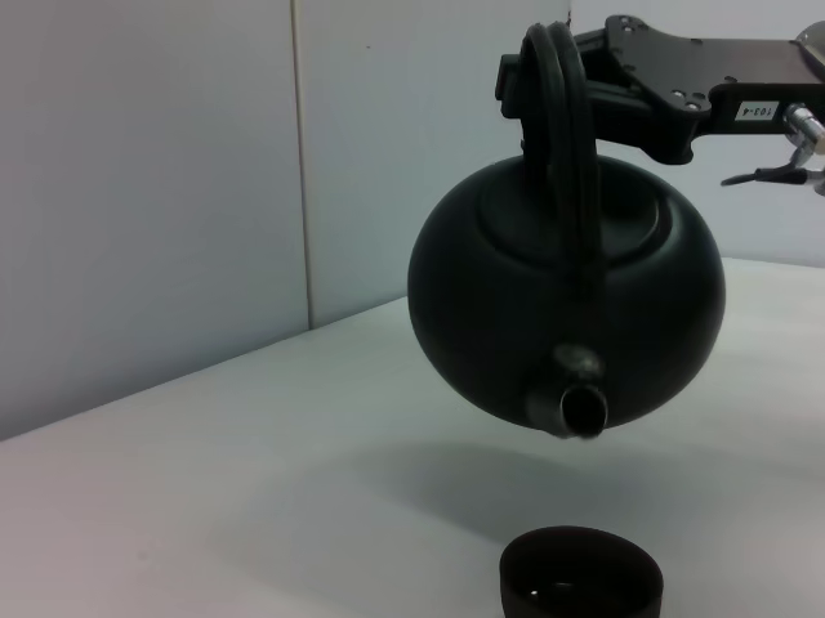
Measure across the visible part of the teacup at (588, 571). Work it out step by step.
Physical size ≈ 5.4 cm
Endpoints: (499, 571), (660, 571)
Apparent size = 660 - 499 = 161 px
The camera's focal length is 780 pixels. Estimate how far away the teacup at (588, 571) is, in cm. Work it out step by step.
Distance = focal length × physical size / apparent size = 780 × 5.4 / 161 = 26.2 cm
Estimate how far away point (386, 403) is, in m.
0.469
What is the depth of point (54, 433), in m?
0.445
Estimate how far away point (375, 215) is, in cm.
65.4
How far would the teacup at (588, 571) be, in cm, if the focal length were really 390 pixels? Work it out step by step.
Distance = focal length × physical size / apparent size = 390 × 5.4 / 161 = 13.1 cm
